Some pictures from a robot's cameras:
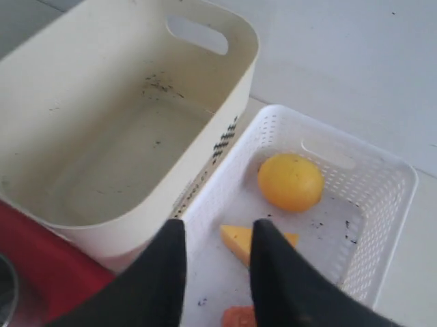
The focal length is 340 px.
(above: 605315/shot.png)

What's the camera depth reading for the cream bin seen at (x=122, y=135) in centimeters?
40.7
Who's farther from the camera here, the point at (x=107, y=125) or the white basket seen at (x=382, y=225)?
point at (x=107, y=125)
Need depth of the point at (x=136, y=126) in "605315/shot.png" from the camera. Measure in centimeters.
41.5
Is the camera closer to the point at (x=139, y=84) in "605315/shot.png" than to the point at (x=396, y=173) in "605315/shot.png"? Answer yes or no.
No
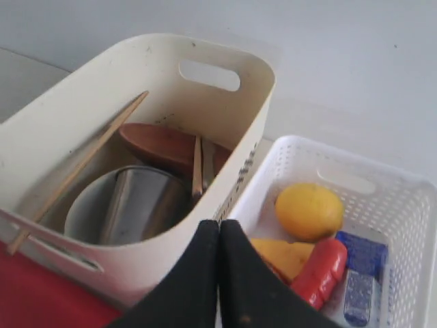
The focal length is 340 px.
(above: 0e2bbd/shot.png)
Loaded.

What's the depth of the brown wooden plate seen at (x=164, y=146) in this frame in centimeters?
34.0
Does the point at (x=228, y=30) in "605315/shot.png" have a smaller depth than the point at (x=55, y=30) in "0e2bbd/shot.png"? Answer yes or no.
Yes
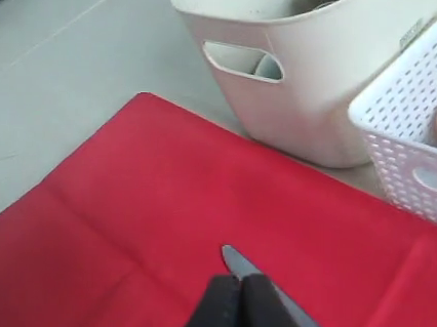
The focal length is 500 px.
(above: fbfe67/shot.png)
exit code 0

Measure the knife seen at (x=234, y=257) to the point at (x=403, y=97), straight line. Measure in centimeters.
15.9
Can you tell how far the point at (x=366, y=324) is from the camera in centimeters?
29.2
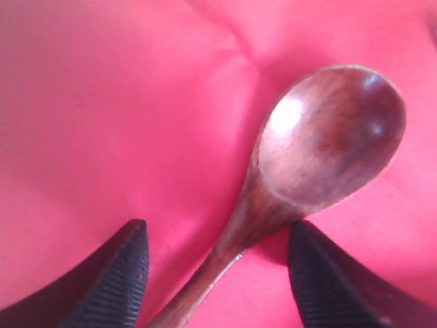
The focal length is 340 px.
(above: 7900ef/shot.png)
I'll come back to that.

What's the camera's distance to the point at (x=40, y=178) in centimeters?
13.4
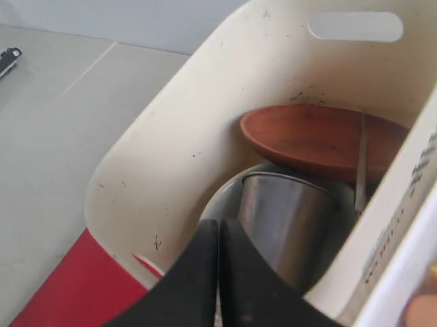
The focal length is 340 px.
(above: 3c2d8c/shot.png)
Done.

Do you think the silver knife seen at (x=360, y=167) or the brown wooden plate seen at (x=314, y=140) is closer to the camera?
silver knife
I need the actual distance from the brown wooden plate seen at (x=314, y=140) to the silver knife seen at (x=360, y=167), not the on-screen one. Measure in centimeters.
5.1
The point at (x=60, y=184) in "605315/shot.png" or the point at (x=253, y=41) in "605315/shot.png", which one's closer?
point at (x=253, y=41) in "605315/shot.png"
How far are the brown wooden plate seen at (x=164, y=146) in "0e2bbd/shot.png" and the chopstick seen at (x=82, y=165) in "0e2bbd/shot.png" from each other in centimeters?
7.8
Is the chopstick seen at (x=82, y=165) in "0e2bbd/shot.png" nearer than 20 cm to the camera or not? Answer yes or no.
No
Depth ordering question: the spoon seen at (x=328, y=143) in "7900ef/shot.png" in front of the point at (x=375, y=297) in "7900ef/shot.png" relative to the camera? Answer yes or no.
No
